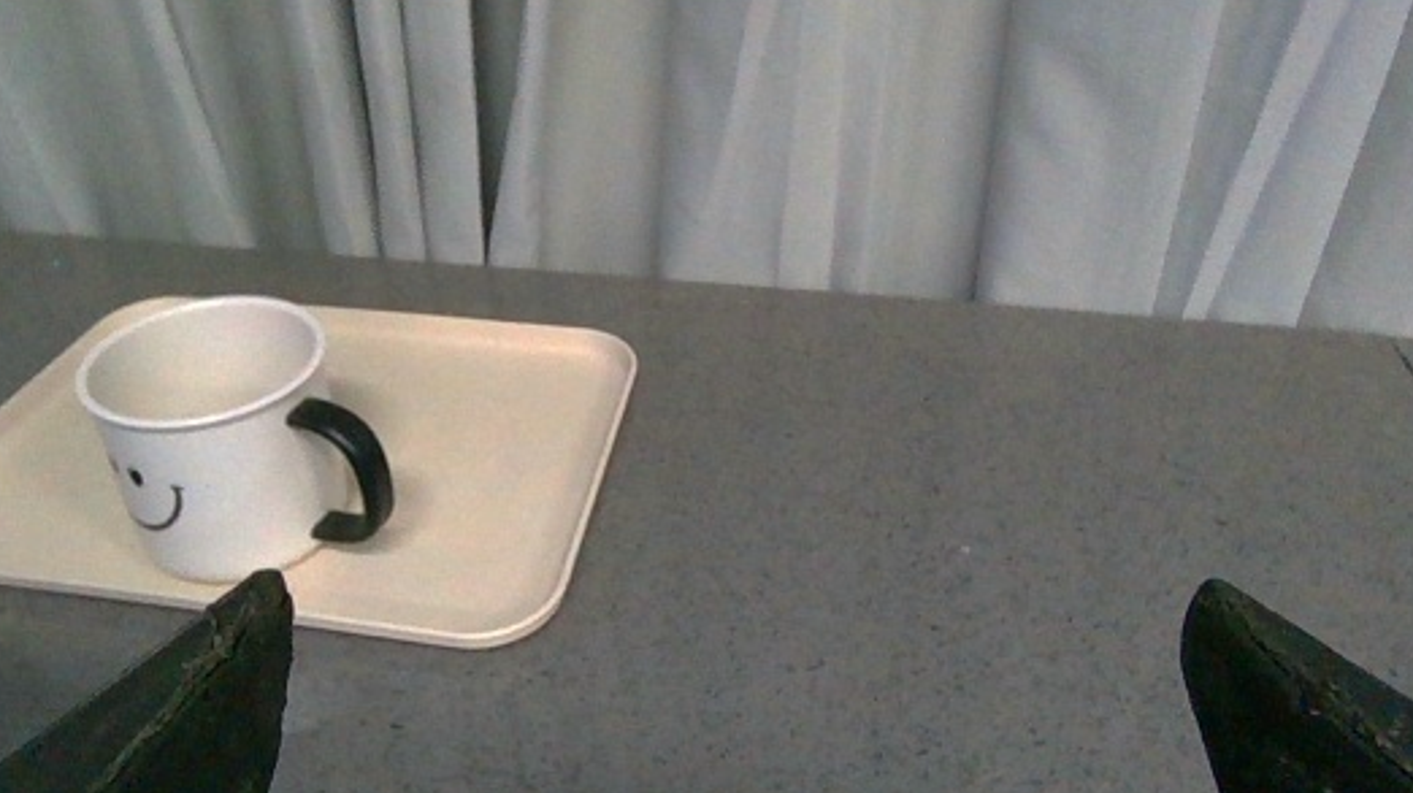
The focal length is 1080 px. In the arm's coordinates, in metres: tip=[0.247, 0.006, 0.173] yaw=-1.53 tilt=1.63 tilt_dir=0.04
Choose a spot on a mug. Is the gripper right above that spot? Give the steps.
Mug: pixel (212, 434)
Where the gripper would land: below the picture
Error right in the picture ~ -0.173 m
Error up in the picture ~ 0.263 m
Picture right, in the arm's axes = (cos(yaw), sin(yaw)) = (cos(-1.53), sin(-1.53)) = (0.041, -0.999)
Picture up, in the arm's axes = (-sin(yaw), cos(yaw)) = (0.999, 0.041)
Move = error right * picture right + error up * picture up = -0.173 * (0.041, -0.999) + 0.263 * (0.999, 0.041) = (0.256, 0.184) m
Target = tip + move = (0.247, 0.006) + (0.256, 0.184) = (0.503, 0.190) m
Distance to move = sqrt(0.256**2 + 0.184**2) = 0.315 m
Lined up (within 0.02 m)? 0.315 >= 0.02, so no
